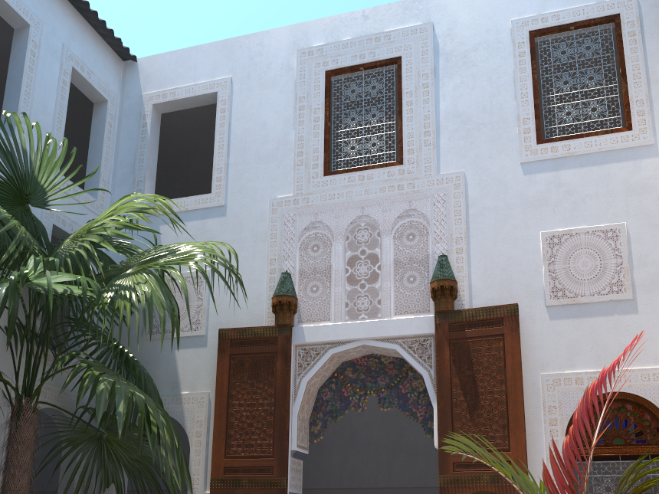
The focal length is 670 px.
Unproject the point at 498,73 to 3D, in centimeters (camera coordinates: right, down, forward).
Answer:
(129, -130, 538)

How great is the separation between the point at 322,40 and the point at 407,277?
2.32 metres

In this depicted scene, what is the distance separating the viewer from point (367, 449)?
23.9 ft

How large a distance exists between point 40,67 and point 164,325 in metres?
2.83

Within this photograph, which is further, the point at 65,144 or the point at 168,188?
the point at 168,188

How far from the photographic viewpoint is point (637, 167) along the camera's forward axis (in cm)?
475

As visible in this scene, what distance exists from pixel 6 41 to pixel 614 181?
5.35 metres

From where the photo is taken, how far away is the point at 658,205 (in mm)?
4590

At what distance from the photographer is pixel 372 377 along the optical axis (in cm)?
501

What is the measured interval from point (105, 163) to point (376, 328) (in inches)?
116

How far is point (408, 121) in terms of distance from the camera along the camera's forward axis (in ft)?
17.9

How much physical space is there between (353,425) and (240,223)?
120 inches

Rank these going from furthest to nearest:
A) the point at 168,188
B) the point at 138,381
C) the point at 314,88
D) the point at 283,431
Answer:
the point at 168,188, the point at 314,88, the point at 138,381, the point at 283,431

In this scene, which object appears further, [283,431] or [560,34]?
[560,34]

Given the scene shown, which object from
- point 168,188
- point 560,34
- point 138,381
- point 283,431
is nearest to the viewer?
point 283,431

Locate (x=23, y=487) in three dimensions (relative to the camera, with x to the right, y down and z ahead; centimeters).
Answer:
(-185, 144, 391)

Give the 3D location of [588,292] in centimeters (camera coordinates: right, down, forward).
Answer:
(174, 30, 449)

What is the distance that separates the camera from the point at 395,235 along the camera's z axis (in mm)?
5108

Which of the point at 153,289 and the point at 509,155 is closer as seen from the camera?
the point at 153,289

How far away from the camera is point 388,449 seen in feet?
23.6

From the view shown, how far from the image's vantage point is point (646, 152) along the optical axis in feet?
15.6

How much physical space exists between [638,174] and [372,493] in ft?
14.1

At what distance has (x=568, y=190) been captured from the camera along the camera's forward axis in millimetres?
4833
